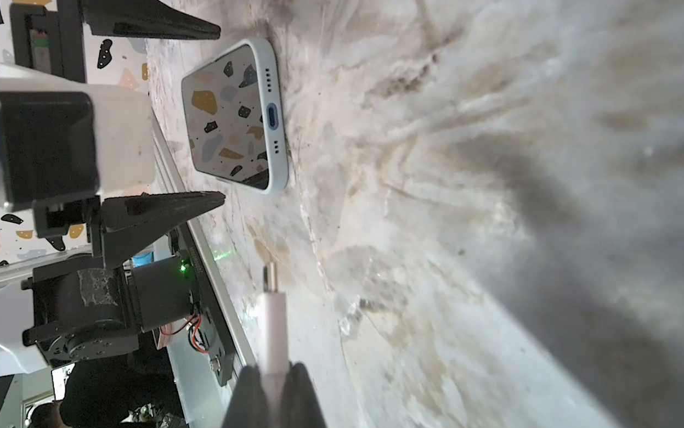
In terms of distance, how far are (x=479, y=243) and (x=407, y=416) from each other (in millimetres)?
74

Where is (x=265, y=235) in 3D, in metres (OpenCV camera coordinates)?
(-0.047, 0.011, 0.220)

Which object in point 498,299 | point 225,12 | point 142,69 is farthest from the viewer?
point 142,69

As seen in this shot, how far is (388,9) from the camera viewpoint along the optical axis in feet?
0.359

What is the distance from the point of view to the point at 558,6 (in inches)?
3.06

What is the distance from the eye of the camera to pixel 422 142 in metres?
0.112

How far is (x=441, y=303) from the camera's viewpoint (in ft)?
0.394

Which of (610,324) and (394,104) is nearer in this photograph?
(610,324)

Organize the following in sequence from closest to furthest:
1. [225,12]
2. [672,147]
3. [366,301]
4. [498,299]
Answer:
[672,147]
[498,299]
[366,301]
[225,12]

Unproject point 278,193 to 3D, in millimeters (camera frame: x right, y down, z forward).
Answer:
(-35, -11, 195)

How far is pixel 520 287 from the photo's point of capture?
9.9 cm

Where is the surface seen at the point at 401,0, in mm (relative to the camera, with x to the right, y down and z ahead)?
(16, -57, 105)

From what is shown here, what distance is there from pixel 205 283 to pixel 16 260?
1.637 feet

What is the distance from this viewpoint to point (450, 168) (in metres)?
0.106

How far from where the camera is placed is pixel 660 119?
7.2 cm

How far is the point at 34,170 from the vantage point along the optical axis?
0.087 m

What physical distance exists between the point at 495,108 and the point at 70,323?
352 mm

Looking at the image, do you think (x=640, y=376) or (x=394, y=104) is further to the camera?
(x=394, y=104)

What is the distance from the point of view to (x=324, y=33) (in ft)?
0.442

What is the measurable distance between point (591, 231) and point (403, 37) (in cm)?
6.3

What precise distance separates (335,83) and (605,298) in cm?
9.6

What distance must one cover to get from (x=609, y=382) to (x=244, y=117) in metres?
0.165

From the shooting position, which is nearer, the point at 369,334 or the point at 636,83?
the point at 636,83
